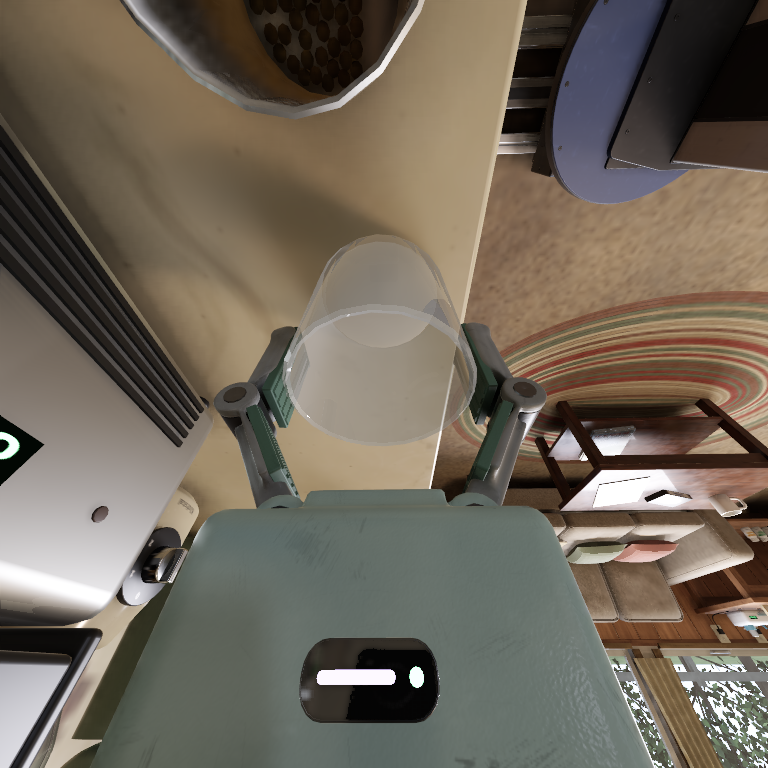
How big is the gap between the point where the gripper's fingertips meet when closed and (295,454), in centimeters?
21.4

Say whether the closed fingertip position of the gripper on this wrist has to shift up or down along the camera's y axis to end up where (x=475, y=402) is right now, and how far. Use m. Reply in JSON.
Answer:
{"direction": "down", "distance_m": 0.023}

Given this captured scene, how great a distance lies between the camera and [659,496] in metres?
1.354

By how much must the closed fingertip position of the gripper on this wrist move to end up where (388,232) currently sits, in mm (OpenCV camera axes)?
(4, -68, 14)

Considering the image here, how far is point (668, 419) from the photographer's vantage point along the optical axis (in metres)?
1.455

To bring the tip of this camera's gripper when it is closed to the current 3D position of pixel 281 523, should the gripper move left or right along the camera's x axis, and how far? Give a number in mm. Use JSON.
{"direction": "left", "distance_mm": 18}

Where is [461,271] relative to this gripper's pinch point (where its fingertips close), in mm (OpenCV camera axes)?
(48, -53, 29)

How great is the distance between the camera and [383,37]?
0.102 metres

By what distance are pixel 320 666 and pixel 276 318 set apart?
182 millimetres

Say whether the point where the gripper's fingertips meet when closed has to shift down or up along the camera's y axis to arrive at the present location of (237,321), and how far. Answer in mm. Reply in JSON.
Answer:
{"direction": "up", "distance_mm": 28}

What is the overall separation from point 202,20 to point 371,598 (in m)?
0.144

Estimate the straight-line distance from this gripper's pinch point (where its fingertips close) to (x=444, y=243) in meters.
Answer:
0.076

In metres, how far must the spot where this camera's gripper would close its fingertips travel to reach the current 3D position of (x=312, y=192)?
0.088

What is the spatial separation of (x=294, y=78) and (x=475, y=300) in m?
1.143

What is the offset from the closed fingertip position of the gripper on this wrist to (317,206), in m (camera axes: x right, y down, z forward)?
(-0.033, -0.077, 0.006)

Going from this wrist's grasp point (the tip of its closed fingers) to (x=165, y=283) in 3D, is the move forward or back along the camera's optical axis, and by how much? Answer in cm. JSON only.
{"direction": "forward", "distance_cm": 3.4}

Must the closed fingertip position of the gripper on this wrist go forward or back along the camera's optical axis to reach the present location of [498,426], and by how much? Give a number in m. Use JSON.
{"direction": "back", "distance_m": 0.049}

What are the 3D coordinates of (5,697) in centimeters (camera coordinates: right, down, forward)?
(-14.7, 12.2, 10.6)

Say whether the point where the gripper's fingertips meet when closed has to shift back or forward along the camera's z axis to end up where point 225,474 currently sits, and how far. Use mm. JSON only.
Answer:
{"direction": "forward", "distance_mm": 196}

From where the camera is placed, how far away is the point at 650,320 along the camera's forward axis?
3.969ft
